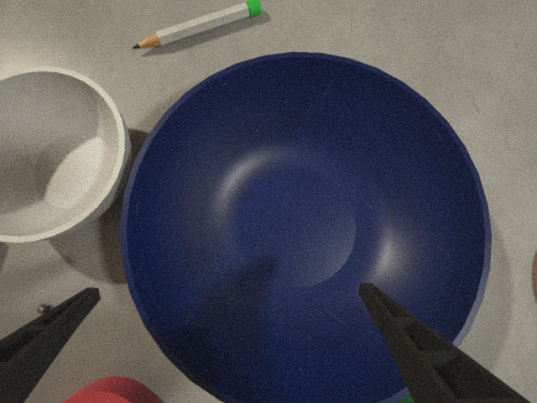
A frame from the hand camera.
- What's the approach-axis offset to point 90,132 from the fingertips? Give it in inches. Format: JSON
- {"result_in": 3.9}
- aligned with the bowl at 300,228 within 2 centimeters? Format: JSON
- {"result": false}
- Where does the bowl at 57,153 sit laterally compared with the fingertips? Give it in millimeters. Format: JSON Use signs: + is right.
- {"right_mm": -117}
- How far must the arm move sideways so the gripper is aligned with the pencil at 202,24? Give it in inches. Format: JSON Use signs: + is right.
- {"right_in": -1.0}
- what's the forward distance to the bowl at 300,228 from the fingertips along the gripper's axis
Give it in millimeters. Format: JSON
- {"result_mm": 68}
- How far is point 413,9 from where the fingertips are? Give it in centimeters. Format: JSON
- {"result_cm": 23.9}
